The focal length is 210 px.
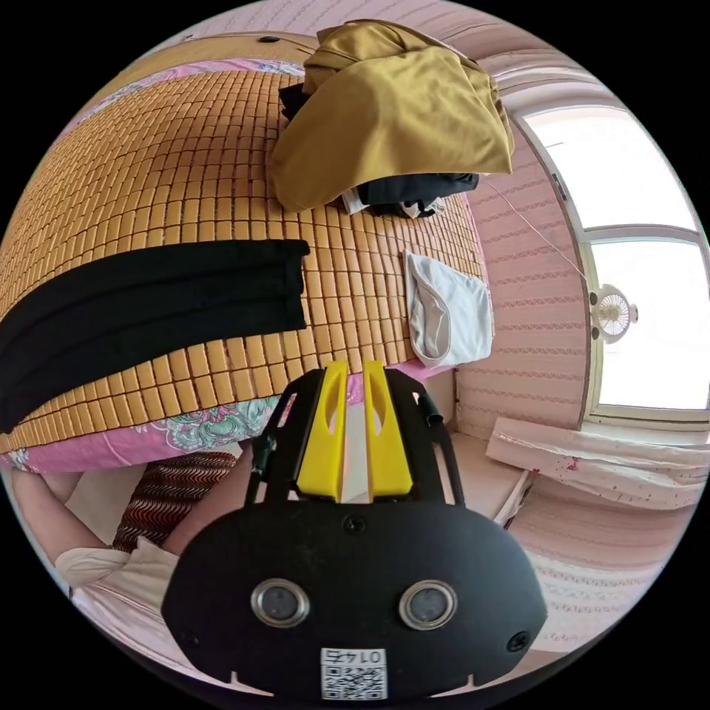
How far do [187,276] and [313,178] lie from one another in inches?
7.72

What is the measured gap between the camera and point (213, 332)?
0.218 meters

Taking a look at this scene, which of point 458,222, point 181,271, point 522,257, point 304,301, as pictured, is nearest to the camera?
point 181,271

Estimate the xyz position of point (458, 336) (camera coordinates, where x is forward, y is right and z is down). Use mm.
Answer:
(461, 246, -63)

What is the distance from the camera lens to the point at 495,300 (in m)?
1.040

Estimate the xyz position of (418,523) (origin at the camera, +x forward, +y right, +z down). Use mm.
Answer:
(43, 16, 42)

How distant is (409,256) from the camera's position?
0.375 meters

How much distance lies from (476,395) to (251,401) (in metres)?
1.424

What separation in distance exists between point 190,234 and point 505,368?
145.0cm

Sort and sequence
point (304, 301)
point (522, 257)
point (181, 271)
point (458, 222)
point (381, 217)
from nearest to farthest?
point (181, 271) < point (304, 301) < point (381, 217) < point (458, 222) < point (522, 257)

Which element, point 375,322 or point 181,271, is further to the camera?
point 375,322

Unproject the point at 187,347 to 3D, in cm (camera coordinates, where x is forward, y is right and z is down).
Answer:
(20.4, -20.7, -1.7)

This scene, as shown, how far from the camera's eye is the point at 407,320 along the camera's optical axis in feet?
1.280

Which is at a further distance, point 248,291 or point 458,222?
point 458,222

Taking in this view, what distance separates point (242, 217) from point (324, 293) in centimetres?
16.9

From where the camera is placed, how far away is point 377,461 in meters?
0.066

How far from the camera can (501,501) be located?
0.738 m

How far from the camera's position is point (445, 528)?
0.041m

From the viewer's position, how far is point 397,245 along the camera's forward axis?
14.78 inches

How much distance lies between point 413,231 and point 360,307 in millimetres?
246

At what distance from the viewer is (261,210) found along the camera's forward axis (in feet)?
0.775

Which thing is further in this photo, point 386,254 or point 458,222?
point 458,222

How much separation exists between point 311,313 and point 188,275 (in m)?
0.175
